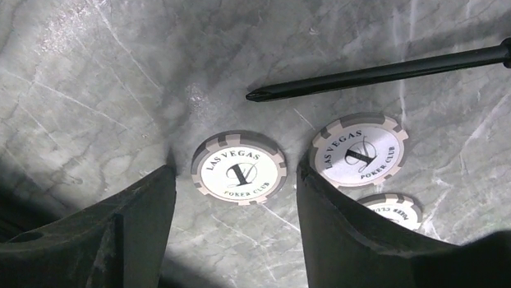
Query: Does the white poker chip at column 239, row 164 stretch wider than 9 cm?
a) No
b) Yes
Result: a)
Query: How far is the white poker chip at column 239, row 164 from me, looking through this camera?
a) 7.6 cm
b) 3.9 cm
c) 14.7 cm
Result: c)
